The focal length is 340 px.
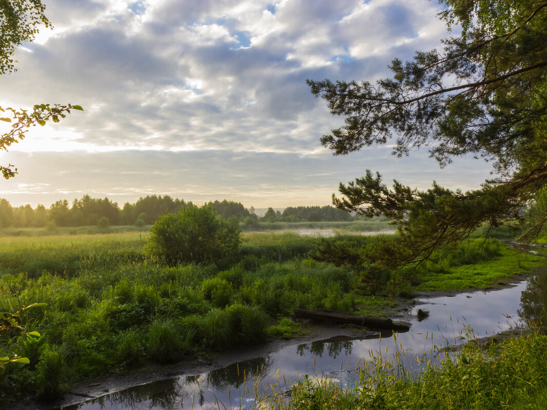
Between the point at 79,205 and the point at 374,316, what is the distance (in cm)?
6274

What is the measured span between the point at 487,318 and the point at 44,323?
11.1 m

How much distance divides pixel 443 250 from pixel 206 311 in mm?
5850

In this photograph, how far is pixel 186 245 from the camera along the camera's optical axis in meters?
16.0

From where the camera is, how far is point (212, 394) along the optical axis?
561cm

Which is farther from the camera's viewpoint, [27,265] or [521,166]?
[27,265]

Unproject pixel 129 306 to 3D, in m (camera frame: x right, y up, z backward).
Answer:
(-3.52, -2.49, -8.16)

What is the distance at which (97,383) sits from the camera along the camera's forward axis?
592 cm

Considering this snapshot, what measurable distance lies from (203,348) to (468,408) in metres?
5.17

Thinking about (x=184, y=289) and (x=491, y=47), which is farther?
(x=184, y=289)

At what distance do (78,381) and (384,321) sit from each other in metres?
6.95

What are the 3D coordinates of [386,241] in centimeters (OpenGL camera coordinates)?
(229, -74, -696)

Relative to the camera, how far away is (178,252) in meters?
16.1

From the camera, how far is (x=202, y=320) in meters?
7.87

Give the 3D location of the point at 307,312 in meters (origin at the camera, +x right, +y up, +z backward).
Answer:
(0.95, -3.04, -9.56)

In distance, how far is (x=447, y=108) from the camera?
24.3ft

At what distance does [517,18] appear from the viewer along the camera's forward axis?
24.0 feet

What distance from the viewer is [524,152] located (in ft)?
22.5

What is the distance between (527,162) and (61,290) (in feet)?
37.2

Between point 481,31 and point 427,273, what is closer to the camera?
point 481,31

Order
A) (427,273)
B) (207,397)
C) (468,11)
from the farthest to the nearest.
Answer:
1. (427,273)
2. (468,11)
3. (207,397)

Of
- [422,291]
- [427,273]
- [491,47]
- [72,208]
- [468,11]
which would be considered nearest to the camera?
[491,47]

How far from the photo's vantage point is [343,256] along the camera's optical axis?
7294 millimetres
